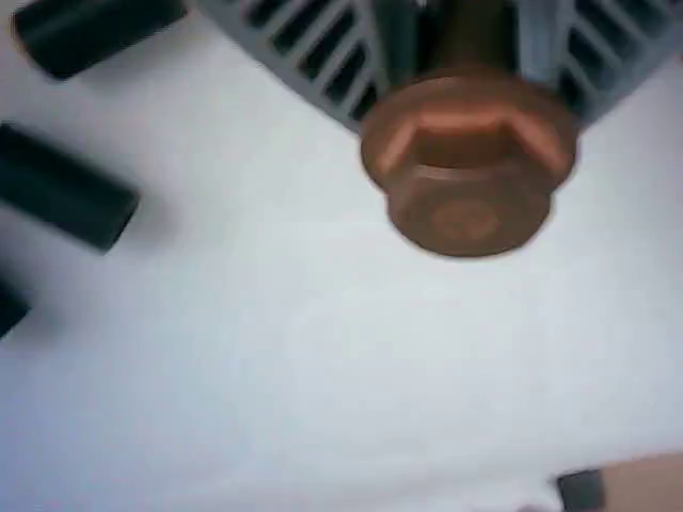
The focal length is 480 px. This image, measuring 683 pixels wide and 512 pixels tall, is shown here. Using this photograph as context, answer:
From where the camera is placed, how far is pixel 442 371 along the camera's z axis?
24.2 centimetres

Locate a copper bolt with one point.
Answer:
[466, 176]

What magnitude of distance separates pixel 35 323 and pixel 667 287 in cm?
32.5

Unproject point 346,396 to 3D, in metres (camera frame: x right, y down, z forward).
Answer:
(0.008, 0.072, 0.237)

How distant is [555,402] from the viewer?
238mm

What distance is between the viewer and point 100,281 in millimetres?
252

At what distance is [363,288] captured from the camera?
254 millimetres

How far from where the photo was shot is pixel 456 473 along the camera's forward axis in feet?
0.748

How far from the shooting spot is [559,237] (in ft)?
0.860

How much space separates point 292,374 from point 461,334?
0.088 meters

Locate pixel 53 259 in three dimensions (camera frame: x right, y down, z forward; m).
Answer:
(-0.144, 0.005, 0.254)

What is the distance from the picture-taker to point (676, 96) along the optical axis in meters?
0.262

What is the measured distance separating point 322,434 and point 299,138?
149mm

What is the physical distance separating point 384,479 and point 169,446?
0.102 m

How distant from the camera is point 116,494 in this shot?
0.729 feet
